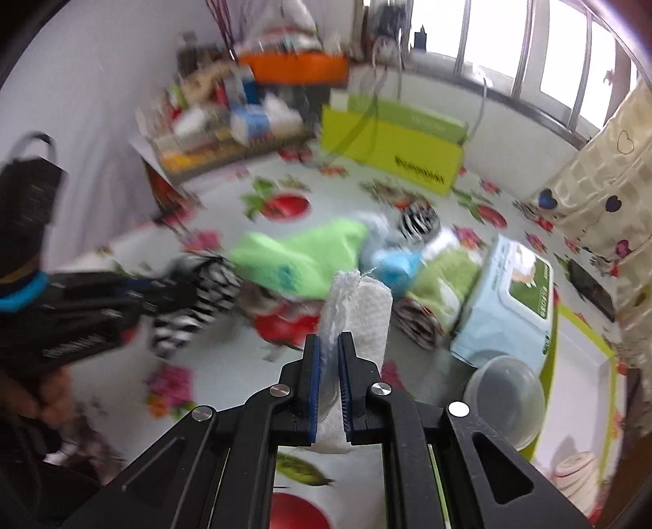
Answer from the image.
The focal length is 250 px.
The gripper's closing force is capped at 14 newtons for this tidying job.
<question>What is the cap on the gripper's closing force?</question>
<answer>14 newtons</answer>
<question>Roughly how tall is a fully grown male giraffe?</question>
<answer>A fully grown male giraffe stands about 5 to 6 metres tall.</answer>
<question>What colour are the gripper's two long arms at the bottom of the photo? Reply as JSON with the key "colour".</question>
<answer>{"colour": "black"}</answer>
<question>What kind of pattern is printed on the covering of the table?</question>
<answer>Fruit and flowers</answer>
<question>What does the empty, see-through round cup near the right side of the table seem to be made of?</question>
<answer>Clear plastic</answer>
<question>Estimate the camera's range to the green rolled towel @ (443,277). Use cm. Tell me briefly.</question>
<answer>22 centimeters.</answer>
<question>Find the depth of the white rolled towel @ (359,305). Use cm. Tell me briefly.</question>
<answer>It's 13 centimeters away.</answer>
